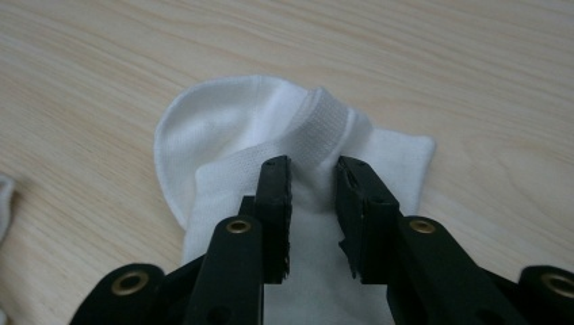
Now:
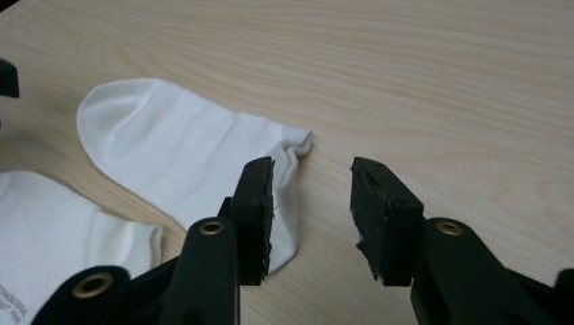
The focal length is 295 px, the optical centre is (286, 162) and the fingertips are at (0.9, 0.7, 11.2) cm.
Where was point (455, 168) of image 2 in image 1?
[381, 117]
